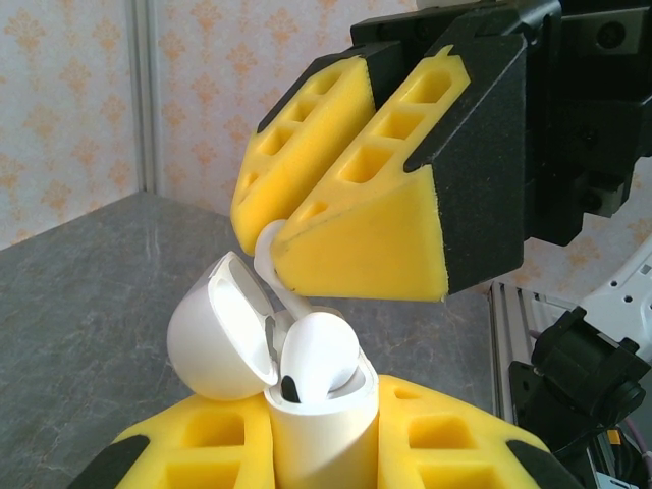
Question: Please work out how wide the white earbud near (x=320, y=348) is.
Answer: approx. 0.014 m

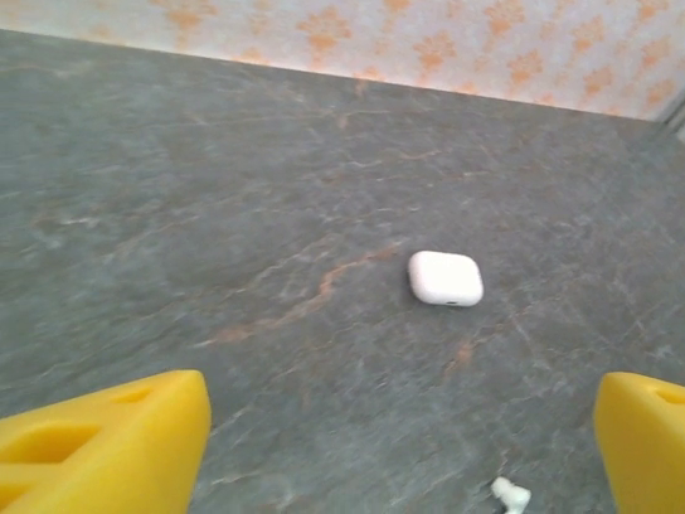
Question: Please work out how wide the white charging case near (x=445, y=280) is.
Answer: approx. 0.040 m

